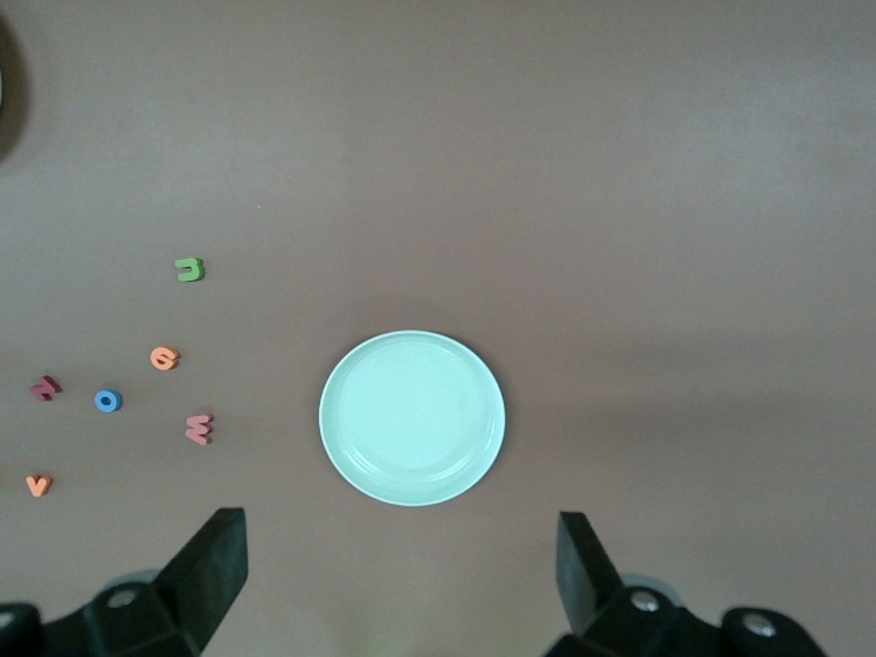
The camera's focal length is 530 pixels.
Does the TCP fall short of the blue plate at (412, 409) after 60cm along its heading? Answer yes or no.
No.
